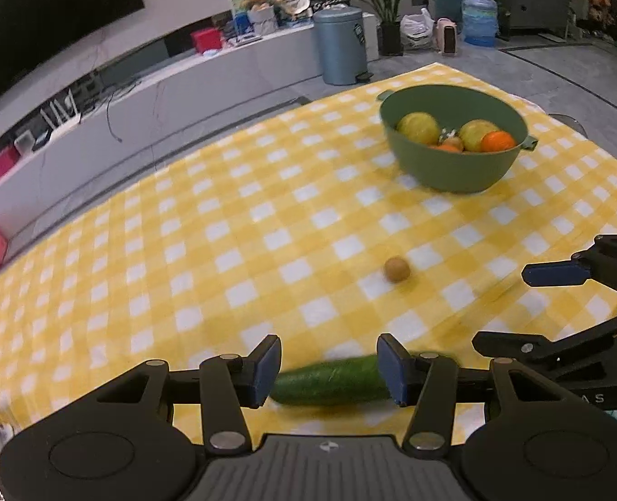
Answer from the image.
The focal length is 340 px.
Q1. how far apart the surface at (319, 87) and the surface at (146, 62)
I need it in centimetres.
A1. 97.6 centimetres

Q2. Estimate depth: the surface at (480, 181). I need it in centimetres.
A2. 35.3 centimetres

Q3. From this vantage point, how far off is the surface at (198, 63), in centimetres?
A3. 140.6 centimetres

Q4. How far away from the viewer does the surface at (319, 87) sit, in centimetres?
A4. 162.9 centimetres

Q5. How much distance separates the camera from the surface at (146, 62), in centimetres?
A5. 150.2 centimetres

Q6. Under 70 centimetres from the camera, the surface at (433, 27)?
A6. No

